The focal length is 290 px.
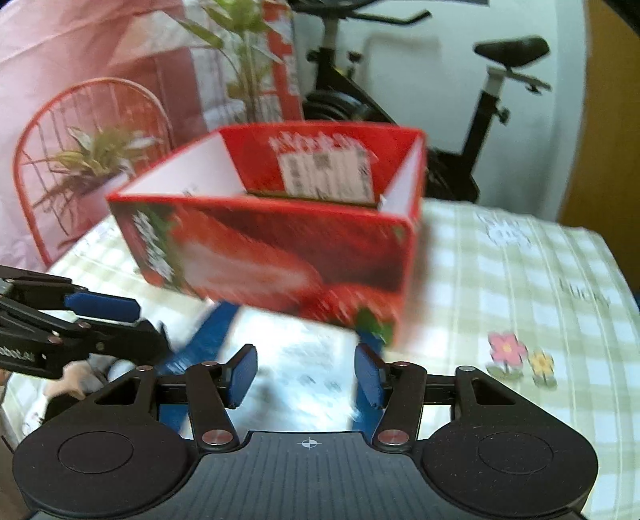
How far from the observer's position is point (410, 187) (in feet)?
0.71

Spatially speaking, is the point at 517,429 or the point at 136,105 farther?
the point at 136,105

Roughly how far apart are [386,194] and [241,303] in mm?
240

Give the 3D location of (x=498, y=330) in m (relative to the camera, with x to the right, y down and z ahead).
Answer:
(0.184, 0.049, 0.241)

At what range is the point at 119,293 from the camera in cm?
34.4

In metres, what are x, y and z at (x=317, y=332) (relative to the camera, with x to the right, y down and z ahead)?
(0.010, 0.045, 0.254)

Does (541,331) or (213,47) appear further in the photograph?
(213,47)

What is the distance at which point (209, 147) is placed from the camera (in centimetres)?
39.9

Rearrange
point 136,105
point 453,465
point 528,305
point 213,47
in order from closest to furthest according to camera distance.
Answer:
1. point 453,465
2. point 528,305
3. point 136,105
4. point 213,47

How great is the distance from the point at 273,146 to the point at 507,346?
1.269 feet

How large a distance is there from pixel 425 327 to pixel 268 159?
1.049ft

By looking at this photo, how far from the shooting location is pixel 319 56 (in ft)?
2.84

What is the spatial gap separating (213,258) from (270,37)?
34.42 inches

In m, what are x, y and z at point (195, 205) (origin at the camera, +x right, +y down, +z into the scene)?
(-0.086, -0.058, 0.217)

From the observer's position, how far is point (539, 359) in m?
0.21

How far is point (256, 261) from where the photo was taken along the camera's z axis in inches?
9.20

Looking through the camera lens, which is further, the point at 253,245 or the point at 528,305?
the point at 528,305

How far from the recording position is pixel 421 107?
1.01 m

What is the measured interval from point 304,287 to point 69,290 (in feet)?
0.61

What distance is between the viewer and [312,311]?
25.1cm

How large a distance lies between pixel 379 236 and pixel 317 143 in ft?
0.84

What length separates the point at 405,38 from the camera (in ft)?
2.80

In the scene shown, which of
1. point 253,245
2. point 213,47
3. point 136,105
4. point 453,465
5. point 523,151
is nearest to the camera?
point 453,465
